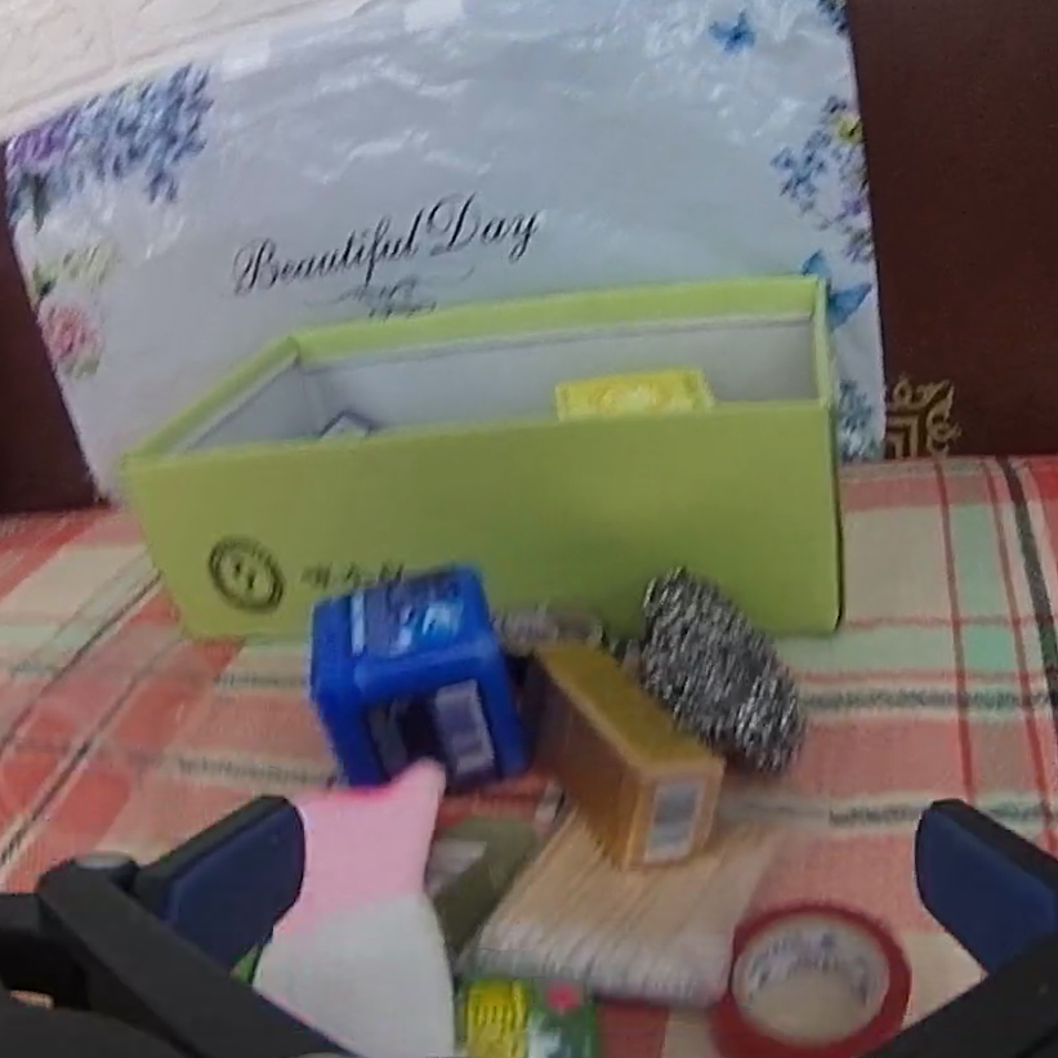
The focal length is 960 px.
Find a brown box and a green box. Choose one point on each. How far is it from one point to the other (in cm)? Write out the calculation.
Brown box: pixel (635, 775), depth ~ 24.3 cm
Green box: pixel (263, 513), depth ~ 35.6 cm
Gap in the image plane ~ 15.9 cm
Depth gap = 35.6 - 24.3 = 11.3 cm
Total distance = sqrt(gap in the image plane**2 + depth gap**2) = sqrt(15.9**2 + 11.3**2) = 19.5 cm
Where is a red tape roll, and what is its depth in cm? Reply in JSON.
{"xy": [821, 985], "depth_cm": 20.3}
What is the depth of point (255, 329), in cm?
49.9
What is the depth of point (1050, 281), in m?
0.404
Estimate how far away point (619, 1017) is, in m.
0.221
